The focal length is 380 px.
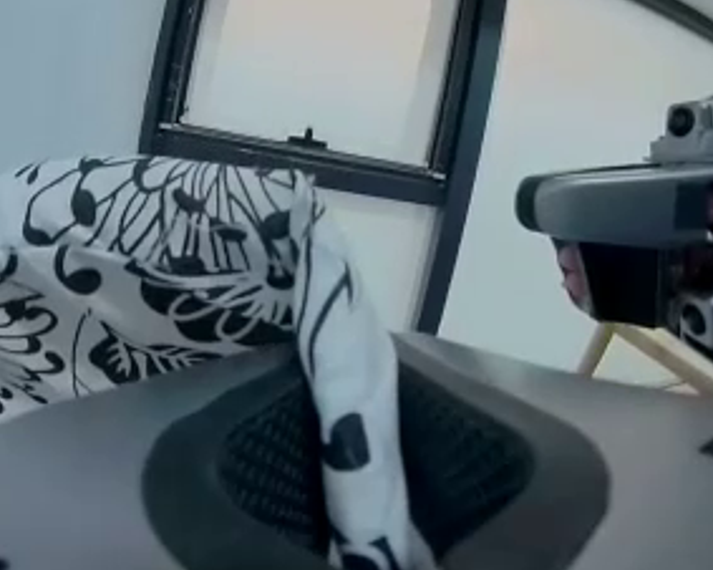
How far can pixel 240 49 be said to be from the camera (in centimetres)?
93.4

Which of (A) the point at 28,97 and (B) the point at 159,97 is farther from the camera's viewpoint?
(B) the point at 159,97

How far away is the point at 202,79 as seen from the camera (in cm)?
96.0

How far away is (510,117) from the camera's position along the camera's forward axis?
1069mm

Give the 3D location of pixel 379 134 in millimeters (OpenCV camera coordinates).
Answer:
(71, -452, 1097)

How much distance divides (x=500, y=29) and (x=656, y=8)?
786mm

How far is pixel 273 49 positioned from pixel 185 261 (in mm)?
1084

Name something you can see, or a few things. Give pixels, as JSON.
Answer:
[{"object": "fabric", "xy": [361, 467]}, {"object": "bulk", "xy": [91, 268]}]

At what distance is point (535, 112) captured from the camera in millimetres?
1075

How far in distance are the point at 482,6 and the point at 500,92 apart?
10.88 inches

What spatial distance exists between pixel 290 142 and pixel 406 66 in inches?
17.01

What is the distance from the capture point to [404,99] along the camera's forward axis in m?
1.06

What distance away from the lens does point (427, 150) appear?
1.13 m

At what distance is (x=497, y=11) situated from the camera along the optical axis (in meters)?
0.87

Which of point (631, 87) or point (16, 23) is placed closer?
point (16, 23)

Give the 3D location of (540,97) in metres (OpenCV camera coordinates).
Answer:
(0.614, -0.573, 1.057)

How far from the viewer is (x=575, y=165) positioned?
117.1 cm

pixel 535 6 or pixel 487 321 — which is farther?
pixel 487 321
